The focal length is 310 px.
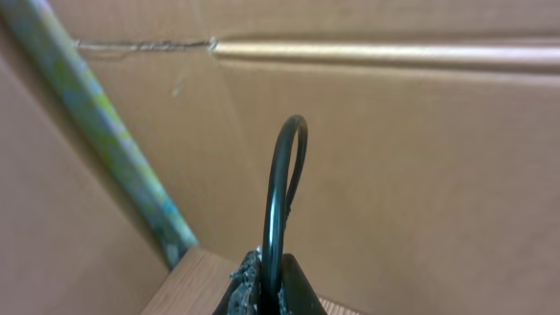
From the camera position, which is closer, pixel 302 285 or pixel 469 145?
pixel 302 285

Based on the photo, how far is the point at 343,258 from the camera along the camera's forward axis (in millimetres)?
403

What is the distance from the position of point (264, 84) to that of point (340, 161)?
95 millimetres

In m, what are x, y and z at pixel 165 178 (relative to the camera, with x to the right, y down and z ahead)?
(-0.187, 0.034, 0.504)

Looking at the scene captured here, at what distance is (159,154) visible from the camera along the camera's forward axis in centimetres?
45.5

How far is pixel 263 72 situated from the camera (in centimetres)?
25.1

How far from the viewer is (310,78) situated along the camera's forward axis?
235 millimetres

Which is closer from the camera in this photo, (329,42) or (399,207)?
(329,42)

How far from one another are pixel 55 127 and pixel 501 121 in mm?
456

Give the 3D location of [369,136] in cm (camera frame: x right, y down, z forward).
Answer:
(7.0, -1.7, 24.5)

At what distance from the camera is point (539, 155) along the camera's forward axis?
0.196 m

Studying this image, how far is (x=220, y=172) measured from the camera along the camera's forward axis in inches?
15.69

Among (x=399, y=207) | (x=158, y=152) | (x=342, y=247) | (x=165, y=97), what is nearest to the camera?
(x=399, y=207)

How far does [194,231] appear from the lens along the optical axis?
1.953 ft

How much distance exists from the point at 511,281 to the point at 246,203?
0.296 m

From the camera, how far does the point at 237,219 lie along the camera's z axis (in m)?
0.465

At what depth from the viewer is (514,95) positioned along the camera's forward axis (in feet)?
0.586

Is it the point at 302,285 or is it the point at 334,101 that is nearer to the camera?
the point at 302,285

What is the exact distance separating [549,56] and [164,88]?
31.8 cm

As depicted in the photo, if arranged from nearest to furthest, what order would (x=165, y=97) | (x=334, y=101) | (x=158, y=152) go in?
(x=334, y=101)
(x=165, y=97)
(x=158, y=152)

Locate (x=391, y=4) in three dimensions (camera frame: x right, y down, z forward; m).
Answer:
(0.063, -0.088, 0.176)

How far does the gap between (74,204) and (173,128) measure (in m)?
0.183
